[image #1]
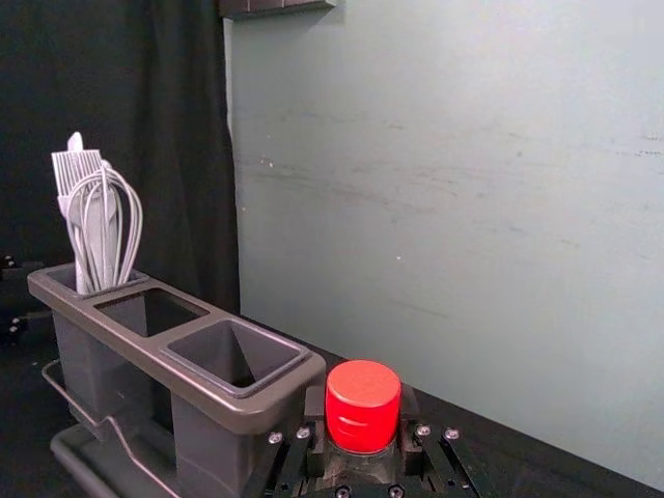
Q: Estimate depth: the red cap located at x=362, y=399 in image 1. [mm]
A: 126 mm
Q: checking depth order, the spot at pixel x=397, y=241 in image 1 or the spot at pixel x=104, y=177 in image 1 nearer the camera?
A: the spot at pixel x=104, y=177 in image 1
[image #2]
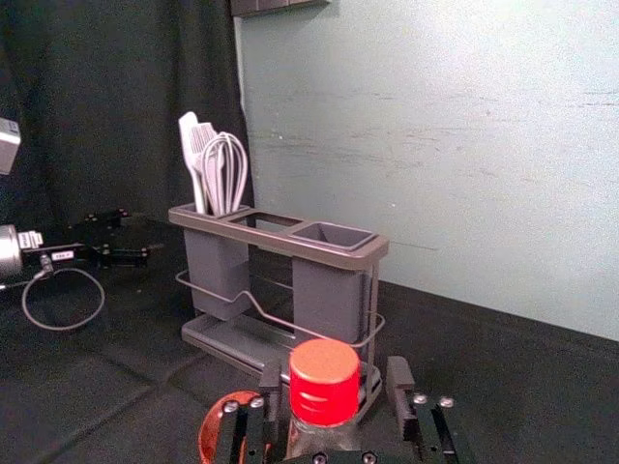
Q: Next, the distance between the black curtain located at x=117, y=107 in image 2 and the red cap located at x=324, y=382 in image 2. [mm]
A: 894 mm
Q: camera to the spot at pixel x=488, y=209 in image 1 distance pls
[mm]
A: 655 mm
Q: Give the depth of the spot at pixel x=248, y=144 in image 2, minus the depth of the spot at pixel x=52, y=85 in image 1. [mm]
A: 347 mm
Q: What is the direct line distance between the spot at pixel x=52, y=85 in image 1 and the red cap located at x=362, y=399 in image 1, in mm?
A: 835 mm
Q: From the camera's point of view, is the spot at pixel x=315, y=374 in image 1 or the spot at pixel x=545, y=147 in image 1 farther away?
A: the spot at pixel x=545, y=147 in image 1
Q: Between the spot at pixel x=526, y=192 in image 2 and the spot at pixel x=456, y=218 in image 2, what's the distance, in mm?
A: 143 mm
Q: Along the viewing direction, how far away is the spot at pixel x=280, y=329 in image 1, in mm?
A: 996 mm
